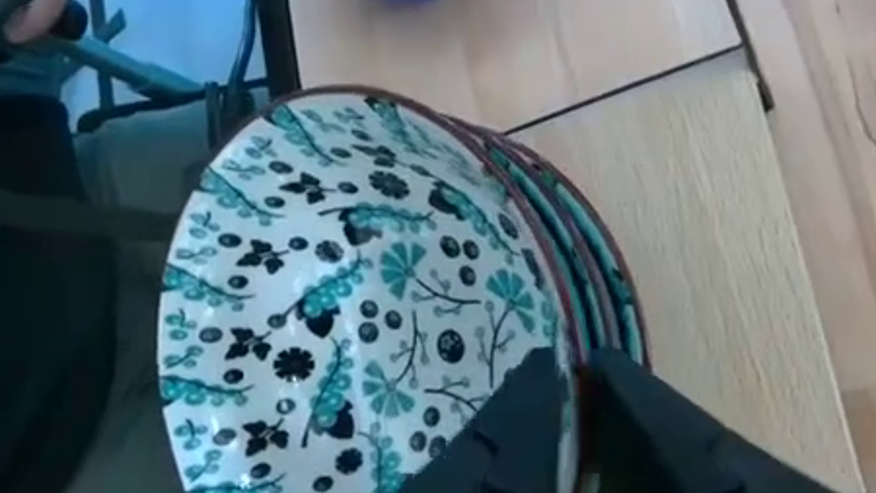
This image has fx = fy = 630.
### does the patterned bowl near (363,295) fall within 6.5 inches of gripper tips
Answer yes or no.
Yes

